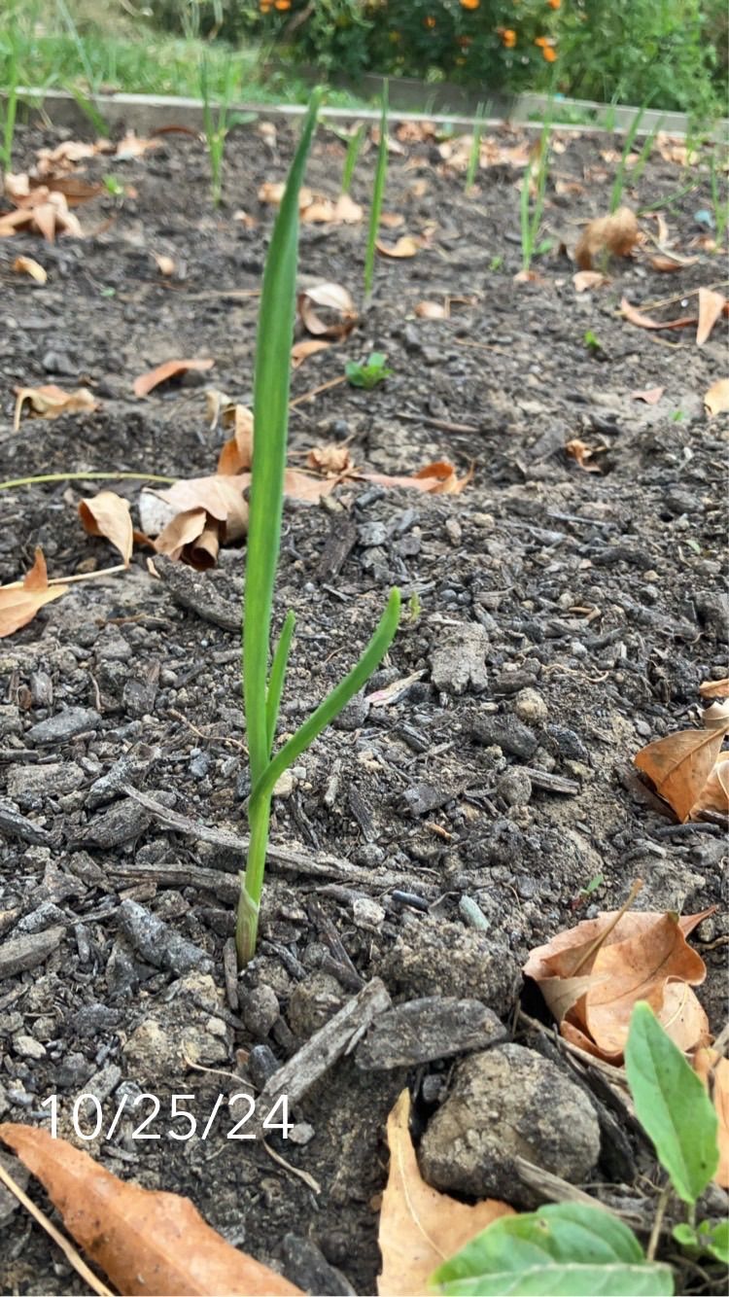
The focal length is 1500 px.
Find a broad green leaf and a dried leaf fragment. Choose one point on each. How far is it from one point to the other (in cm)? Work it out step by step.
Broad green leaf: at (672, 1104), depth ≈ 25.6 cm
Dried leaf fragment: at (53, 401), depth ≈ 58.7 cm
Gap across the image ≈ 24.6 cm
Depth gap = 58.7 - 25.6 = 33.1 cm
Distance = √(gap across the image² + depth gap²) = √(24.6² + 33.1²) = 41.2 cm
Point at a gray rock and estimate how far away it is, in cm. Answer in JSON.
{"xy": [508, 1127], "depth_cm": 27.5}
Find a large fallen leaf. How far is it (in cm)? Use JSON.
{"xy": [621, 978], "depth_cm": 31.0}
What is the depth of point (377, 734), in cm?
37.3
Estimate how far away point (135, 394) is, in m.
0.618
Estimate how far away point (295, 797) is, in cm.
35.1
